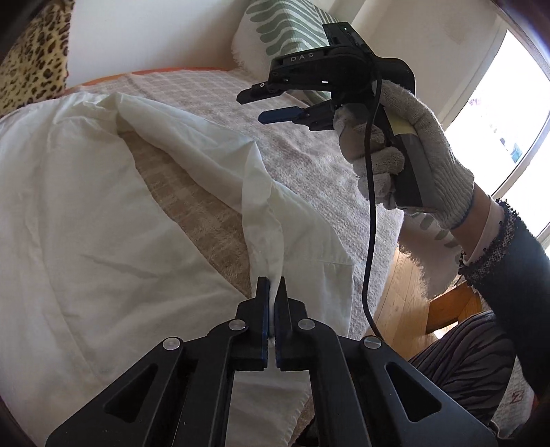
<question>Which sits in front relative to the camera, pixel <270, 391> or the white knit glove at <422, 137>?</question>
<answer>Pixel <270, 391>.</answer>
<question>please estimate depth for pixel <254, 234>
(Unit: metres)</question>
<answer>0.140 m.</answer>
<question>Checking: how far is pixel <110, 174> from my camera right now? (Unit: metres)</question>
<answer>0.149 m.</answer>
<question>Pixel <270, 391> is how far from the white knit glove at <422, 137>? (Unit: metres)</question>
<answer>0.222 m.</answer>
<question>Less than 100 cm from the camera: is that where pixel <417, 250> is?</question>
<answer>Yep.</answer>
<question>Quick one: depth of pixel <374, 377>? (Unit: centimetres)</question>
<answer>4.7 cm.</answer>
